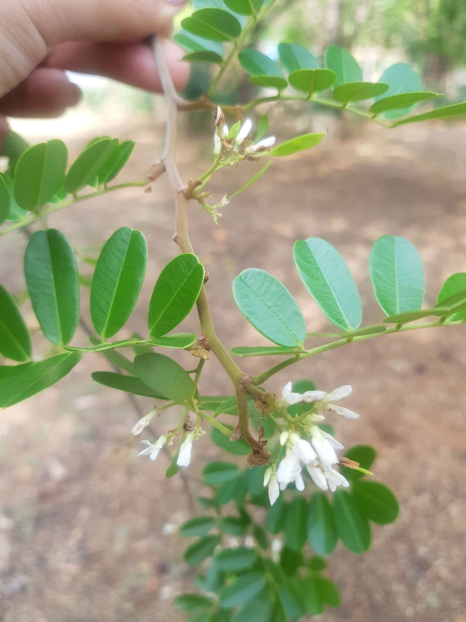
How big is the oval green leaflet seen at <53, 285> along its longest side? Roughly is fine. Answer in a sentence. From one end to the other, the oval green leaflet seen at <53, 285> is roughly 0.04 metres.
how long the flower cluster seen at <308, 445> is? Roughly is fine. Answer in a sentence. In real life, the flower cluster seen at <308, 445> is about 0.03 metres long.
